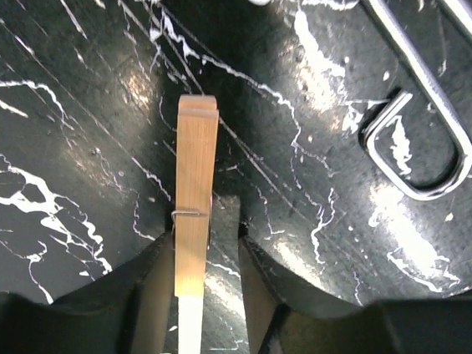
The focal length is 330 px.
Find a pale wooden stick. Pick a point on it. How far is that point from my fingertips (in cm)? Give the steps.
Where the fingertips would meet: at (205, 240), depth: about 14.9 cm
Pale wooden stick: at (197, 111), depth: about 10.5 cm
Forward = object depth - fingertip depth = 10.5 - 14.9 = -4.4 cm
Right of the fingertips: about -0.2 cm
Down from the fingertips: about -4.7 cm
Straight-line distance = sqrt(forward^2 + right^2 + down^2) = sqrt((-4.4)^2 + (-0.2)^2 + (-4.7)^2) = 6.4 cm
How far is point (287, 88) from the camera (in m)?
0.113
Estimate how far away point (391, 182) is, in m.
0.132
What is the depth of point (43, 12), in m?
0.102
